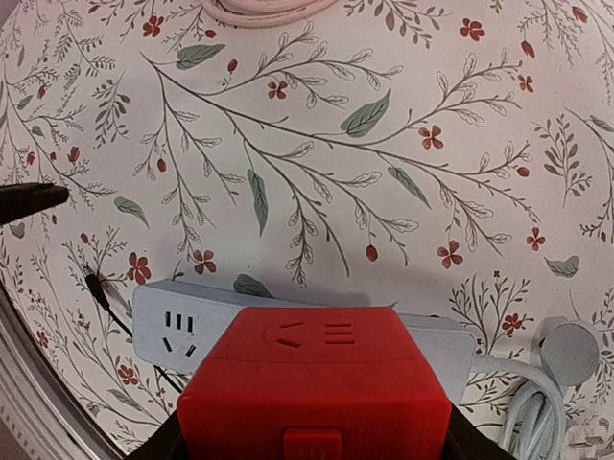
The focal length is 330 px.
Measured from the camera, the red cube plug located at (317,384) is 0.06 meters away.
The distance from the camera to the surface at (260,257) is 0.17 meters.
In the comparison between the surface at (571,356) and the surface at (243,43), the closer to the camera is the surface at (571,356).
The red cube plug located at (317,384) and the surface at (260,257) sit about 0.11 meters from each other.
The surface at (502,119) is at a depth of 0.15 meters.
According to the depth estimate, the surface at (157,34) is 0.18 meters from the camera.
